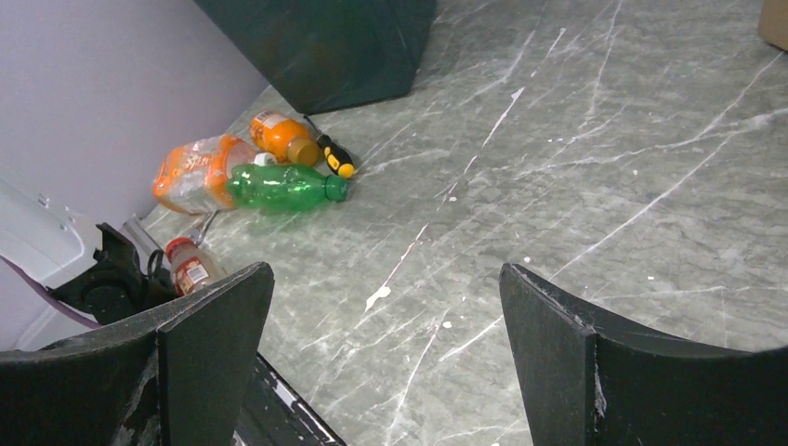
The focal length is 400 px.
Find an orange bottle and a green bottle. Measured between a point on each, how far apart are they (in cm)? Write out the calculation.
Orange bottle: at (280, 135), depth ≈ 56.5 cm
Green bottle: at (288, 188), depth ≈ 51.1 cm
Offset in the image plane ≈ 8.3 cm
Depth offset = 56.5 − 51.1 = 5.4 cm
Straight-line distance = √(offset in the image plane² + depth offset²) = √(8.3² + 5.4²) = 9.9 cm
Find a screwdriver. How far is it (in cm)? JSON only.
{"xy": [337, 157], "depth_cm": 52.5}
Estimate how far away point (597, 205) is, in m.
0.37
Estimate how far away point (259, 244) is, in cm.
53.6
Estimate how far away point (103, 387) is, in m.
0.07
